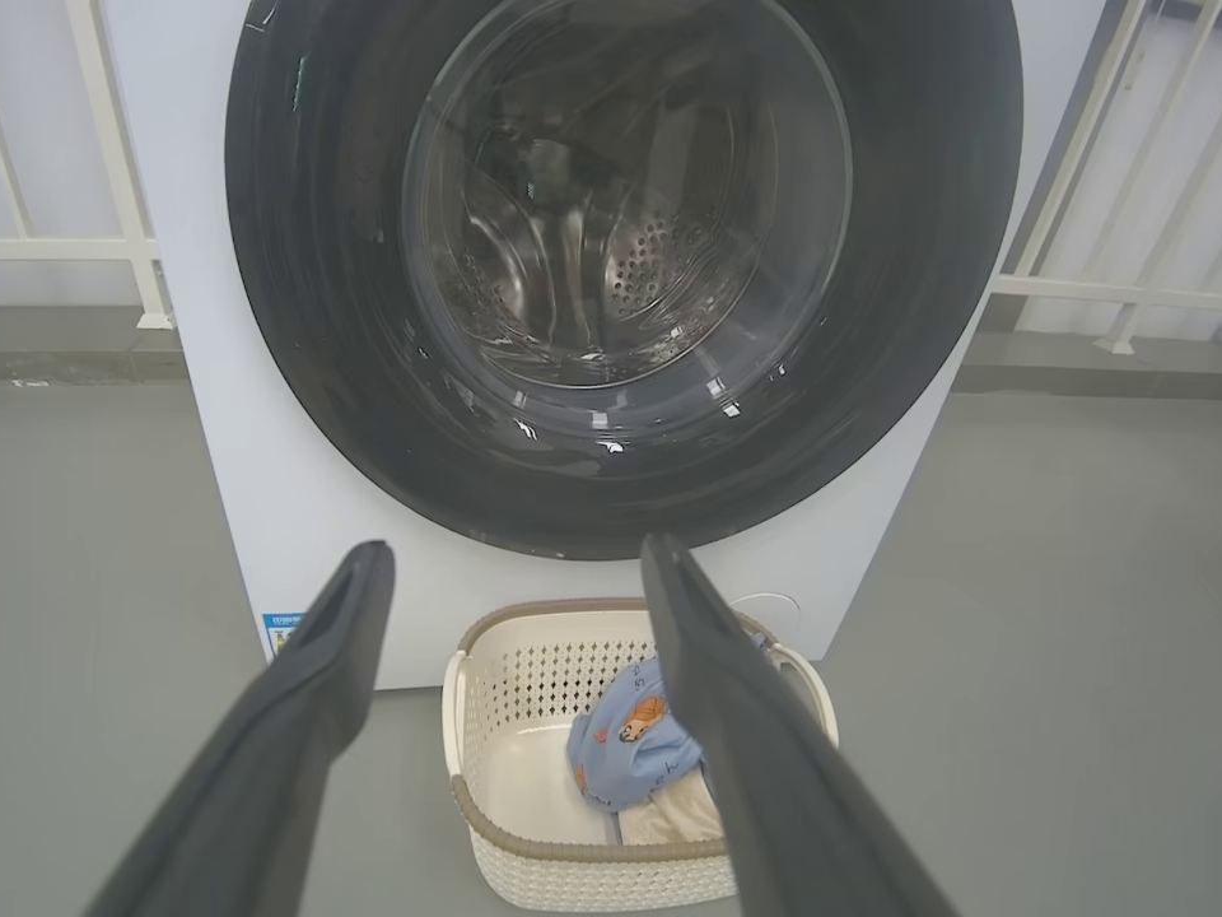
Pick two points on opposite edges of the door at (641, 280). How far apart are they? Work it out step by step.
Actual size ≈ 45.5 cm
Edges: (243, 280), (983, 280)
Size in pixels = 983 - 243 = 740 px
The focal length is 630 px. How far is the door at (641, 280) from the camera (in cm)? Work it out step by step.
Distance from the camera = focal length * actual size / size in pixels = 630 * 45.5 / 740 = 38.7 cm
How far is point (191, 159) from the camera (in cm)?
34.4
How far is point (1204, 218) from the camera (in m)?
1.207
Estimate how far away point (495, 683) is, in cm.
57.6
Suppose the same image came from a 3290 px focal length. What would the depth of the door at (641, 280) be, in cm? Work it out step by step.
Distance from the camera = focal length * actual size / size in pixels = 3290 * 45.5 / 740 = 202.3 cm
